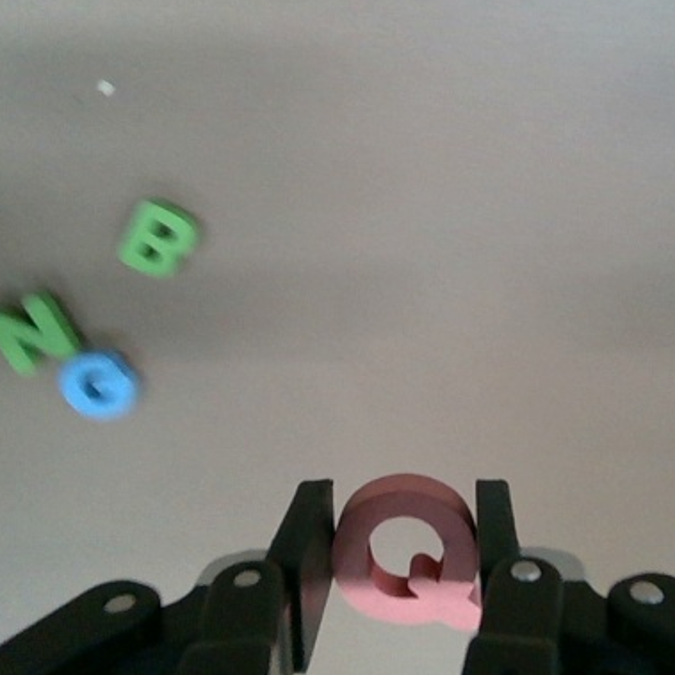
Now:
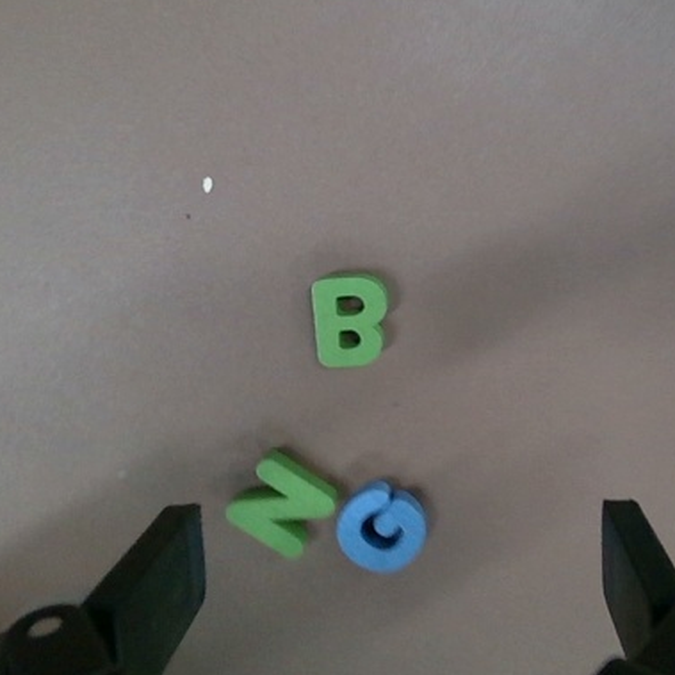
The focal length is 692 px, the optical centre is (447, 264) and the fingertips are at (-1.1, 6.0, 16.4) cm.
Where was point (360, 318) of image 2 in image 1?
[164, 243]
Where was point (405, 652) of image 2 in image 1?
[66, 474]
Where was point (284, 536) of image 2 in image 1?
[19, 354]
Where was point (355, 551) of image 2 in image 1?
[69, 390]
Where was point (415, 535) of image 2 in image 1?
[121, 404]
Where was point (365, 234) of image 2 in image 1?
[203, 189]
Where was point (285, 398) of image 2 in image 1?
[77, 262]
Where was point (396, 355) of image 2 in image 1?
[177, 279]
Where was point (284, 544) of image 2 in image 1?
[16, 359]
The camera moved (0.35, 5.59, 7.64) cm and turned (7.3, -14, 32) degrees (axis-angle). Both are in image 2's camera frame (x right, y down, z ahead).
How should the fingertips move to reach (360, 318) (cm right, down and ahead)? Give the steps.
Same point in image 1: (164, 243)
Lens distortion: small
Corrected for the turn = (164, 243) rotated by (-7.3, 14, -32) degrees = (389, 428)
Shift in y = 428 - 318 = 110 px
Pixels from centre = 428 - 264 = 164 px
Depth = (focal length × move down - pixels from centre × move ahead) / shift = (692 × 5.59 - 164 × 7.64) / 110 = (3868.28 - 1252.96) / 110 = 2615.32 / 110 = 23.8 cm
Right of the camera = (x - centre x) × depth / focal length = (360 - 447) × 23.8 / 692 = -3.0 cm
Down from the camera = (y - centre y) × depth / focal length = (318 - 264) × 23.8 / 692 = 1.9 cm
Offset = (right, down, depth) - fingertips = (-3.0, 1.9, 23.8) - (-1.1, 6.0, 16.4) = (-1.9, -4.1, 7.4) cm
Between the fingers? no
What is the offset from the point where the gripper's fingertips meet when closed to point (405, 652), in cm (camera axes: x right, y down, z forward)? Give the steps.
Same point in image 1: (66, 474)
Lens distortion: small, but the shift is too small to rely on once the turn is undone
Depth ≈ 26.9 cm
Right of the camera ≈ -1.7 cm
Down from the camera ≈ 15.3 cm
Offset = (right, down, depth) - fingertips = (-1.7, 15.3, 26.9) - (-1.1, 6.0, 16.4) = (-0.6, 9.3, 10.5) cm
Between the fingers? no
